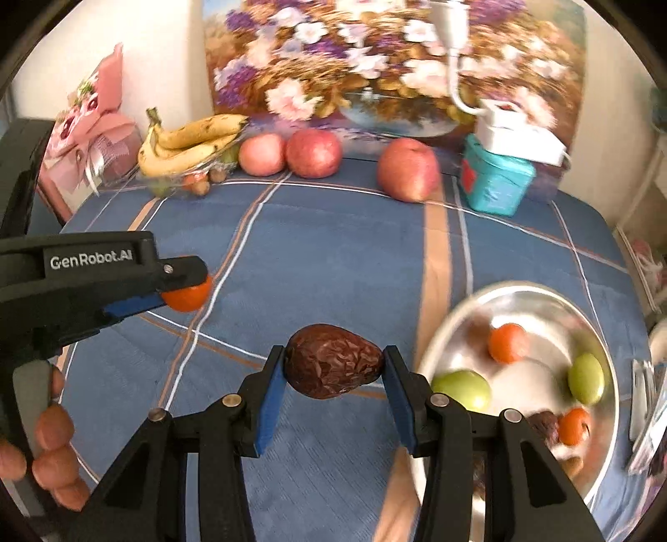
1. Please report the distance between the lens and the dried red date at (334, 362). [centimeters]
Around 10.5 cm
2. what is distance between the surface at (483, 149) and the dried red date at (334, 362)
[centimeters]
Around 28.3 cm
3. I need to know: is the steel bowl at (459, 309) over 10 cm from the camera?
Yes
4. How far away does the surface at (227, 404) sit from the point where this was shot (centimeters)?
Around 7.4 cm
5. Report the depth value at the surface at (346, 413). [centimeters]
Around 17.0 cm
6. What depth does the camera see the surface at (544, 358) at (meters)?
Around 0.172 m
